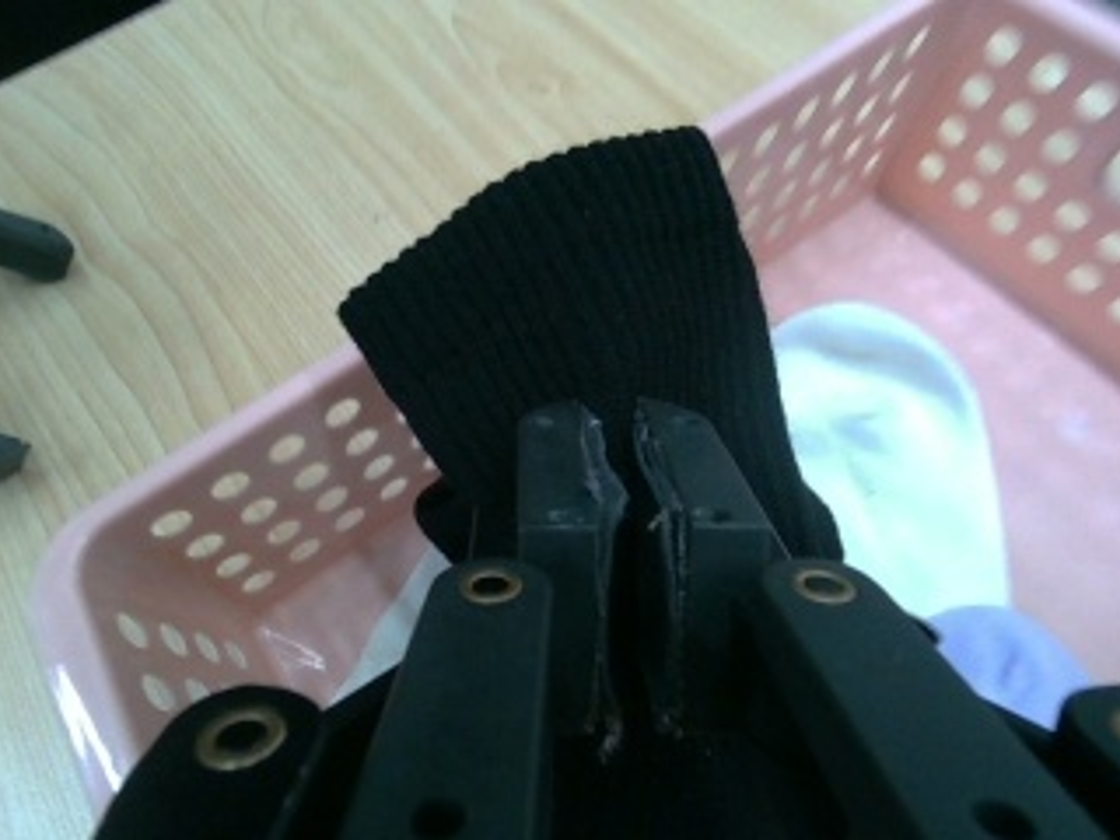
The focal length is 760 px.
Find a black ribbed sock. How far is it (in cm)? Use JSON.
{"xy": [575, 295], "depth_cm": 10.2}
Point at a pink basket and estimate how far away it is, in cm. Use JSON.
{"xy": [922, 148], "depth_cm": 25.4}
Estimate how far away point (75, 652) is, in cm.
14.5
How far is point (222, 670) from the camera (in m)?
0.19
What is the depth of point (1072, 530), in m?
0.22
